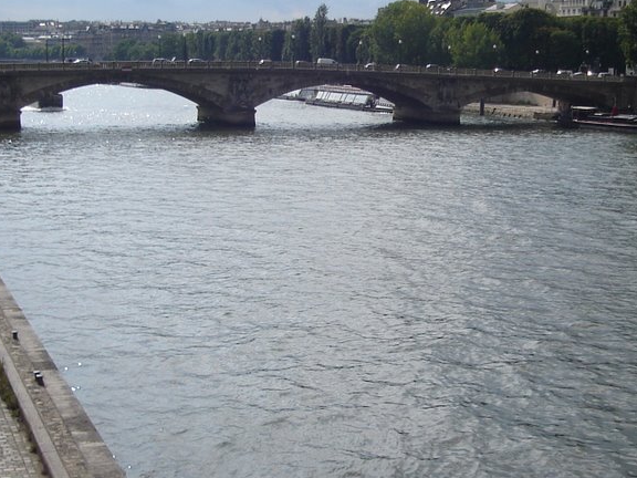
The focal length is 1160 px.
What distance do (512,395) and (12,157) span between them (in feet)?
144

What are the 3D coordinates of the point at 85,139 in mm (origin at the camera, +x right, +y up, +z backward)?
(-13999, 5972, -71498)

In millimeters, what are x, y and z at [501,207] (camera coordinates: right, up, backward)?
(6695, 1155, -42103)

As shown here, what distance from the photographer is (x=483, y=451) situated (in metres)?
17.8

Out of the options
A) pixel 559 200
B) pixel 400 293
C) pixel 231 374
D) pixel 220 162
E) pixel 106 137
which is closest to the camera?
pixel 231 374

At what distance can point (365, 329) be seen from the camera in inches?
984

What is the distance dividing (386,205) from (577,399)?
23.4 m

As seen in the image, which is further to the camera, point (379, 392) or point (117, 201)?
point (117, 201)

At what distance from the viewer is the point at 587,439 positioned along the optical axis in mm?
18186

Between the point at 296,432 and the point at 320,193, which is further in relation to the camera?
the point at 320,193

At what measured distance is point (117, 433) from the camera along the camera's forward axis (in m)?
18.6

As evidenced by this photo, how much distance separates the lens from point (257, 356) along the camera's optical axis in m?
22.9

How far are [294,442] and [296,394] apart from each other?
2410 millimetres

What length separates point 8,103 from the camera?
76.8 metres

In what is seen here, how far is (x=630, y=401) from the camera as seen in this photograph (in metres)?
20.0

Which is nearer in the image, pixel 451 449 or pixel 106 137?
pixel 451 449

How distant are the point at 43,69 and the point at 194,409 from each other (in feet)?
202

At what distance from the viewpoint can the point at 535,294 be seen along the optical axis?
27793mm

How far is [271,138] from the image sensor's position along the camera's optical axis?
75.5 metres

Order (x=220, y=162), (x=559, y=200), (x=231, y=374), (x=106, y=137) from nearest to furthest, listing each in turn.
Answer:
(x=231, y=374) < (x=559, y=200) < (x=220, y=162) < (x=106, y=137)

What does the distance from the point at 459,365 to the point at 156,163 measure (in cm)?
3771

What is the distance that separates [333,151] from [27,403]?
50035 mm

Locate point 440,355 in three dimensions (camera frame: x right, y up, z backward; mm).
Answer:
(2426, -2320, -22924)
